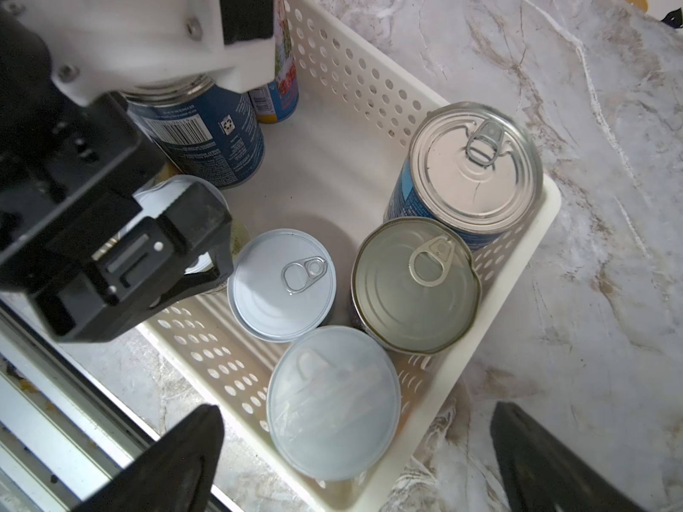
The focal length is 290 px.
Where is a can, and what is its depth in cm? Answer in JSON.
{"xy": [471, 176], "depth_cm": 18.2}
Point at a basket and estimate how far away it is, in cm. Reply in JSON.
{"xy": [323, 182], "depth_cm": 28.8}
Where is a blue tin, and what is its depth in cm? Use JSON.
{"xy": [198, 120], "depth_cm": 19.9}
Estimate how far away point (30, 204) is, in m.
0.09
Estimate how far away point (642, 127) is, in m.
0.34
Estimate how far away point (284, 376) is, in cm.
16.2
